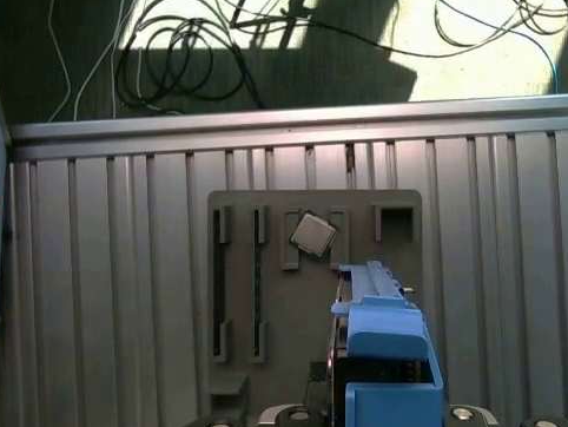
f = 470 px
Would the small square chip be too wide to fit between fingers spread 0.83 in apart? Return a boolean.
true
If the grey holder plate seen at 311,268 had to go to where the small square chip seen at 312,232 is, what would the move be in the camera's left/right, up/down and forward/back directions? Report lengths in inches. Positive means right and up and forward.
0.1, 1.4, -0.3
